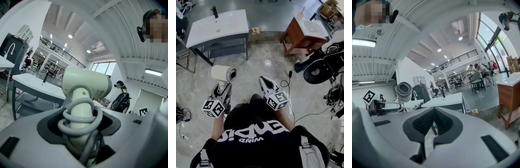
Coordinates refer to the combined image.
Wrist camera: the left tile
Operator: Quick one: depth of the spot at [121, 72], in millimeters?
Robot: around 2299mm
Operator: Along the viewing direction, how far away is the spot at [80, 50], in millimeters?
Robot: around 6588mm
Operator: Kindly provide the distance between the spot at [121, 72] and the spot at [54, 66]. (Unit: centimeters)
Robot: around 649.6cm
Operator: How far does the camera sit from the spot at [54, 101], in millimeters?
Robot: around 546mm
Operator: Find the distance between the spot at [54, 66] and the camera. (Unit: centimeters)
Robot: around 522.7cm
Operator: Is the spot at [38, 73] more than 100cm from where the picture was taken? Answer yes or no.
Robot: yes
